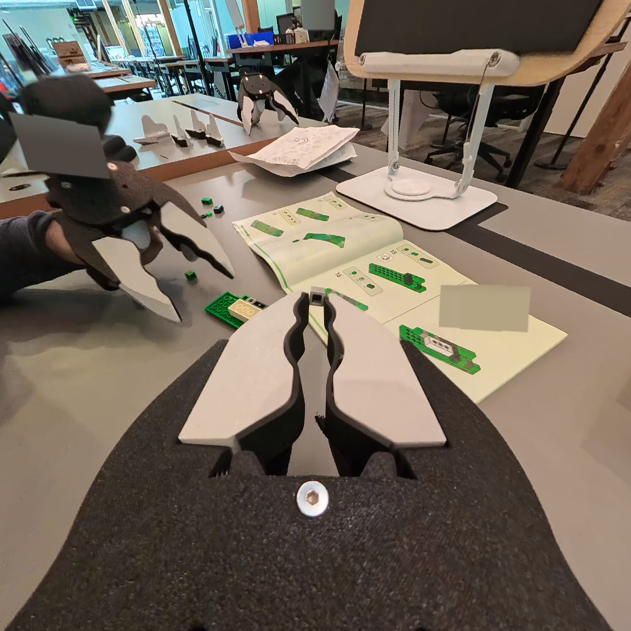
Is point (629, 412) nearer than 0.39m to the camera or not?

Yes

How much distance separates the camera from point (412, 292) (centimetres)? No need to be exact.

28

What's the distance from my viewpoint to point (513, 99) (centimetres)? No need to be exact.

173

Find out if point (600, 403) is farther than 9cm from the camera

Yes

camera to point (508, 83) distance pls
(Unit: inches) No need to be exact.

11

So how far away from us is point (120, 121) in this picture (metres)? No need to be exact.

0.95

